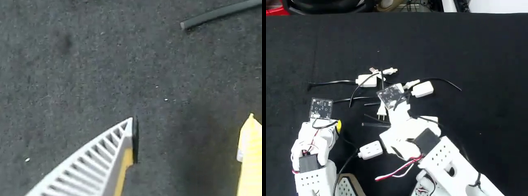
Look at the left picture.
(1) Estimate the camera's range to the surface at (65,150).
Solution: 0.175 meters.
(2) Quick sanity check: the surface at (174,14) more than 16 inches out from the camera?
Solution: No.
